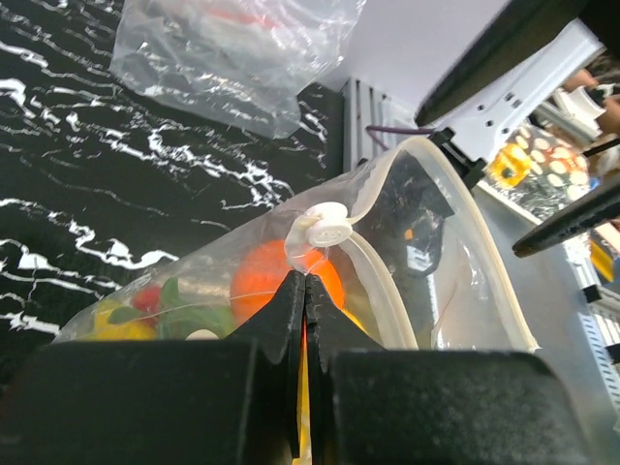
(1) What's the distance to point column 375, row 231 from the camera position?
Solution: 15.3 inches
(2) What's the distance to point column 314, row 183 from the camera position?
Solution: 19.4 inches
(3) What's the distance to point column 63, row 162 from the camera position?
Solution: 13.6 inches
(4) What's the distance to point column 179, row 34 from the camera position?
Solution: 19.1 inches
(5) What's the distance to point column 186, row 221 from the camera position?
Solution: 14.8 inches
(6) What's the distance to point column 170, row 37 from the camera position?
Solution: 18.7 inches
